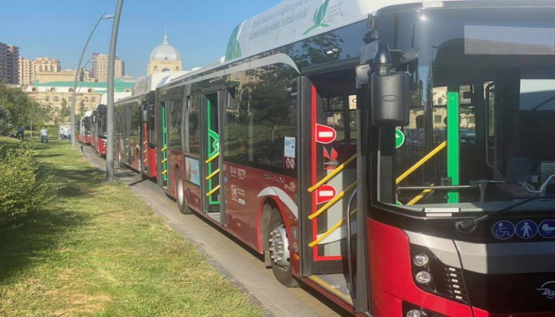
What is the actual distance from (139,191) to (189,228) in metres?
6.12

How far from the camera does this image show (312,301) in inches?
240

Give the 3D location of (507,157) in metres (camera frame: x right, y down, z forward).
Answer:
(1.68, -0.01, 4.04)

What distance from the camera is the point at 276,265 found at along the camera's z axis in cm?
660

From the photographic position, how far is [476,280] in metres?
3.50

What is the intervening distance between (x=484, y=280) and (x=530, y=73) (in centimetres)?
157

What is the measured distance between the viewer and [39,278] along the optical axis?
20.5ft

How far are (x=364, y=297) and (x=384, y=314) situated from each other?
1.76 ft

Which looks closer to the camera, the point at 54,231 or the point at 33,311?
the point at 33,311

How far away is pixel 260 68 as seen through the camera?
22.5ft

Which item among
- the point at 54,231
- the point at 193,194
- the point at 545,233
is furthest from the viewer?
the point at 193,194

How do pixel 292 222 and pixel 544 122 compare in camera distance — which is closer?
pixel 544 122

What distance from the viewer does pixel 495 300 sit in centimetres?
350

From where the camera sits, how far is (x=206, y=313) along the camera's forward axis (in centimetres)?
541

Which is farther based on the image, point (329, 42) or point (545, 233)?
point (329, 42)

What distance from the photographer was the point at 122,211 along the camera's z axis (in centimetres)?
1141

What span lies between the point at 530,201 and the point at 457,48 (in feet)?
3.75

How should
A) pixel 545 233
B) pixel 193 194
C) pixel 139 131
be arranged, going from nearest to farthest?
pixel 545 233, pixel 193 194, pixel 139 131

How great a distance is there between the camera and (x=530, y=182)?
12.4ft

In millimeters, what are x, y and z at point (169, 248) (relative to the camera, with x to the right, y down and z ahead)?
(-1581, 1315, 8062)

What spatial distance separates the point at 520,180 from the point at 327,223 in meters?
2.14

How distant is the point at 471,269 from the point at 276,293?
324 centimetres

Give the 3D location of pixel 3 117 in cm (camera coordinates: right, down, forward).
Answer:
(-2138, -319, 4306)
